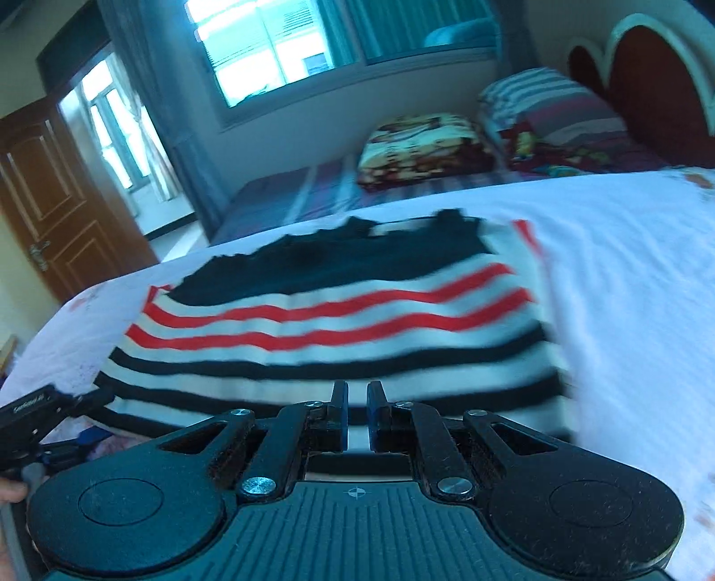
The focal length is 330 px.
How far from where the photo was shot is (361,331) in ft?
0.845

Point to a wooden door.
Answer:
(49, 201)

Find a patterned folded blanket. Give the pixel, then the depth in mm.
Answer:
(425, 148), 1061 mm

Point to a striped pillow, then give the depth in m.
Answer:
(554, 112), 0.902 m

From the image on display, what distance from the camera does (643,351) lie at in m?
0.184

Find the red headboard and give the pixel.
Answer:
[653,76]

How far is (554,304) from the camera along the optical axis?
0.798 ft

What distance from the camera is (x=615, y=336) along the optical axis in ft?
0.665

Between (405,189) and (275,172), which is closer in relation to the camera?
(405,189)

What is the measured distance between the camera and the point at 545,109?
920 millimetres

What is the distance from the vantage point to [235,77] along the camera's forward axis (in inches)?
58.09

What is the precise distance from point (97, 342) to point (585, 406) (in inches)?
25.66

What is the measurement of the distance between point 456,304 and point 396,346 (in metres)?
0.062

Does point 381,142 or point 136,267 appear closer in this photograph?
point 381,142

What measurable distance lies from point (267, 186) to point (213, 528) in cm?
175.8

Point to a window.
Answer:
[286,49]

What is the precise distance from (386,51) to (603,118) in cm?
119.5

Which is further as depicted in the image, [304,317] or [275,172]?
[275,172]

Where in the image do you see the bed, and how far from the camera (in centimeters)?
(626, 277), 23.8 centimeters

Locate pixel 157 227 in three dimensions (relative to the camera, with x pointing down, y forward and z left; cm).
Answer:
(-90.6, 312.8, 227.8)

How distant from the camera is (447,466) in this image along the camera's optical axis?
6.2cm

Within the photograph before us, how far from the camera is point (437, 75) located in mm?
1359

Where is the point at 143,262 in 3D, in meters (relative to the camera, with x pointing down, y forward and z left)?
(-0.346, 2.111, 1.651)
